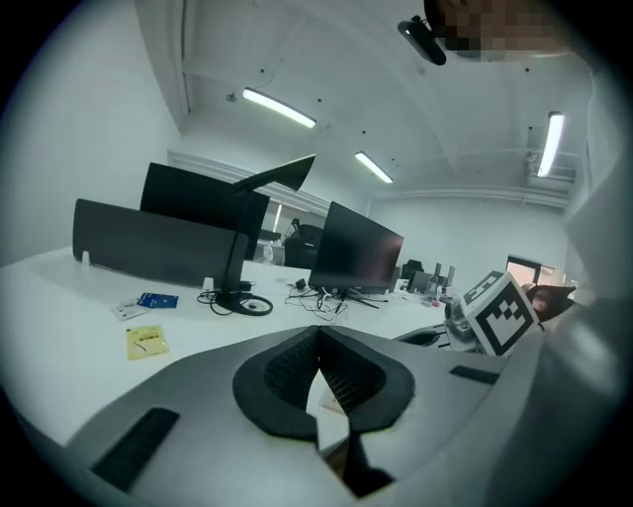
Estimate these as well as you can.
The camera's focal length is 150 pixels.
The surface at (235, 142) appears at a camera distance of 260.5 centimeters.
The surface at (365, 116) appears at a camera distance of 213.2 centimeters.
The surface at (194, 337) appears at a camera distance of 27.4 centimeters.
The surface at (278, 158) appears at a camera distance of 313.0 centimeters.
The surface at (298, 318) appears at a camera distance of 53.1 centimeters.
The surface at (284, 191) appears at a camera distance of 332.9 centimeters.
